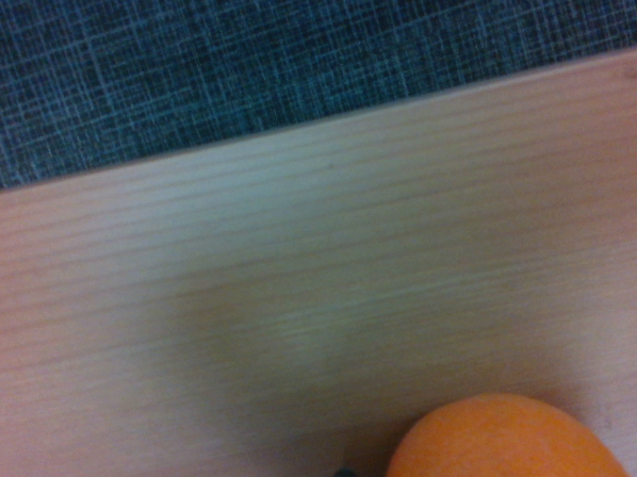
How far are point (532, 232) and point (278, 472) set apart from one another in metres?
0.07

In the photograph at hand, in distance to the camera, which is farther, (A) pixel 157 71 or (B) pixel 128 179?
(A) pixel 157 71

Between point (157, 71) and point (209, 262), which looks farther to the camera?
point (157, 71)

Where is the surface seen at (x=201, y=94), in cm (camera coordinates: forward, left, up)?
(51.4, 9.3, 11.5)

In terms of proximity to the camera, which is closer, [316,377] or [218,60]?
[316,377]

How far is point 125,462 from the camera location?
0.453 feet

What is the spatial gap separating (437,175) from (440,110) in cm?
1.3

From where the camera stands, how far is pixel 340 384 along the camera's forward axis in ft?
0.44

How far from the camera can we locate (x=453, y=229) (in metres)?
0.13

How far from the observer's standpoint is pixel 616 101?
127 mm

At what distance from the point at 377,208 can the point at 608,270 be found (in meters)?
0.05

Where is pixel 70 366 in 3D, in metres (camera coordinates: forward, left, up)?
(0.135, 0.051, -0.027)

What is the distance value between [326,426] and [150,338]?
4.1 cm

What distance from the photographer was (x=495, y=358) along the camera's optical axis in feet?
0.44

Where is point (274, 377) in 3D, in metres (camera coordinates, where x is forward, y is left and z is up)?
(0.135, 0.009, -0.029)

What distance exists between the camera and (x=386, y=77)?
1.688 feet

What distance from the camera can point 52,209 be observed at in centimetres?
13.0

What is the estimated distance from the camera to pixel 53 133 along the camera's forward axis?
522 mm

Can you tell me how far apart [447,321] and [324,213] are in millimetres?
34

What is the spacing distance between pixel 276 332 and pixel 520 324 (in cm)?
5.0

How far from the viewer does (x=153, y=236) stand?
0.13 m
